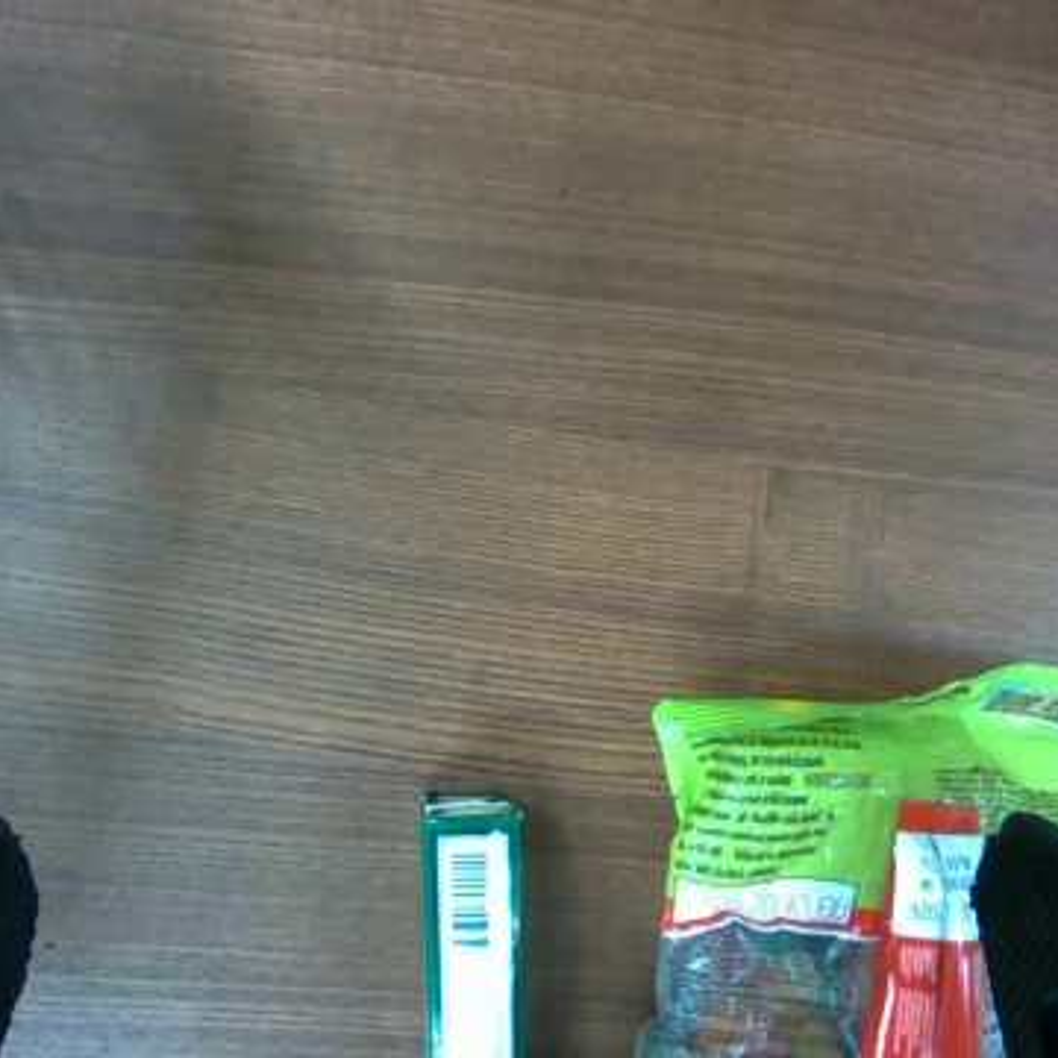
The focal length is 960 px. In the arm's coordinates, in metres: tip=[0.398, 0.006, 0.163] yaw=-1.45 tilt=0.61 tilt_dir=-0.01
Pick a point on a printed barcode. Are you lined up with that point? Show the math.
Printed barcode: at (465, 894)
Spot straight below the gripper: (447, 740)
Offset right in the image ~ 0.004 m
Offset up in the image ~ -0.034 m
Image right, in the arm's axes = (cos(yaw), sin(yaw)) = (cos(-1.45), sin(-1.45)) = (0.121, -0.993)
Image up, in the arm's axes = (-sin(yaw), cos(yaw)) = (0.993, 0.121)
Move = offset right * image right + offset up * image up = 0.004 * (0.121, -0.993) + (-0.034) * (0.993, 0.121) = (-0.033, -0.008) m
Target = tip + move = (0.398, 0.006) + (-0.033, -0.008) = (0.365, -0.002) m
Length of the move = sqrt((-0.033)**2 + (-0.008)**2) = 0.034 m
Lined up (within 0.02 m)? 0.034 >= 0.02, so no
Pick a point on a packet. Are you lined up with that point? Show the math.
Packet: at (792, 774)
Spot straight below the gripper: (447, 740)
Offset right in the image ~ 0.085 m
Offset up in the image ~ -0.005 m
Image right, in the arm's axes = (cos(yaw), sin(yaw)) = (cos(-1.45), sin(-1.45)) = (0.121, -0.993)
Image up, in the arm's axes = (-sin(yaw), cos(yaw)) = (0.993, 0.121)
Move = offset right * image right + offset up * image up = 0.085 * (0.121, -0.993) + (-0.005) * (0.993, 0.121) = (0.005, -0.085) m
Target = tip + move = (0.398, 0.006) + (0.005, -0.085) = (0.403, -0.079) m
Length of the move = sqrt(0.005**2 + (-0.085)**2) = 0.085 m
Lined up (within 0.02 m)? 0.085 >= 0.02, so no
